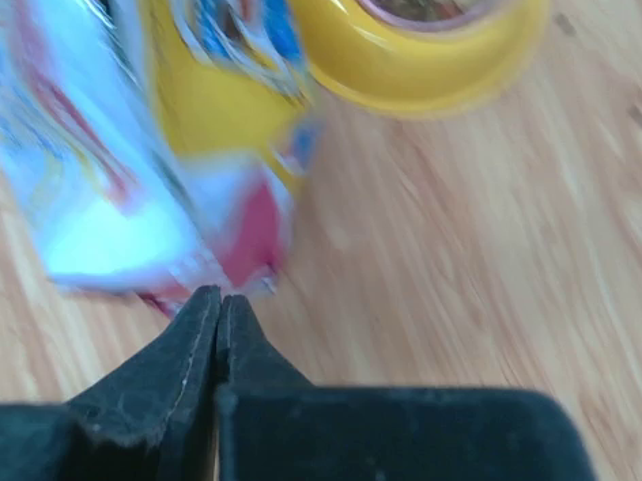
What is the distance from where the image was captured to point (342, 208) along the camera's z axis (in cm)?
43.3

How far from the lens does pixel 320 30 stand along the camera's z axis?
0.42 m

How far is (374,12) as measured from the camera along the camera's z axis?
1.324ft

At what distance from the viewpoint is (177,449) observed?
63 mm

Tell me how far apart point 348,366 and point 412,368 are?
0.05 meters

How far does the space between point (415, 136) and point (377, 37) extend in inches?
3.17

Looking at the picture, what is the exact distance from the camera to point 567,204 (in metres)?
0.46

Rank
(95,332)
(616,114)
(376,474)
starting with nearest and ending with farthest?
(376,474), (95,332), (616,114)

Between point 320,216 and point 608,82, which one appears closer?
point 320,216

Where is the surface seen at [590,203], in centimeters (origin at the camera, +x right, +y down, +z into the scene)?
(19.9, -2.8, 46.5)

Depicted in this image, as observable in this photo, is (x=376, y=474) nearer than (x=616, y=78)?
Yes

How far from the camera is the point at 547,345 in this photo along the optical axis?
0.45 meters

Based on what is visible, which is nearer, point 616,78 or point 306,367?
point 306,367

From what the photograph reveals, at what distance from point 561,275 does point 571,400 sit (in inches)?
3.55

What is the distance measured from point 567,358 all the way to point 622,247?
0.09 m

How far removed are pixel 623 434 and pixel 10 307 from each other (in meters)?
0.45

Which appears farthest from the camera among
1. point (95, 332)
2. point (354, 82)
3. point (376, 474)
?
point (354, 82)

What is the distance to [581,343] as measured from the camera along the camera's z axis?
45.2 centimetres

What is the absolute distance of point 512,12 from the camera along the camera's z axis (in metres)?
0.42

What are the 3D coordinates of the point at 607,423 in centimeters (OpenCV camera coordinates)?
(20.3, 13.2, 44.9)

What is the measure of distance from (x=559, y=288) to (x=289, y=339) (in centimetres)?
20.3

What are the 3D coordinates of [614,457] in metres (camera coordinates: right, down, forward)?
(0.207, 0.155, 0.447)

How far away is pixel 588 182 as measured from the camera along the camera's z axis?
0.47 metres
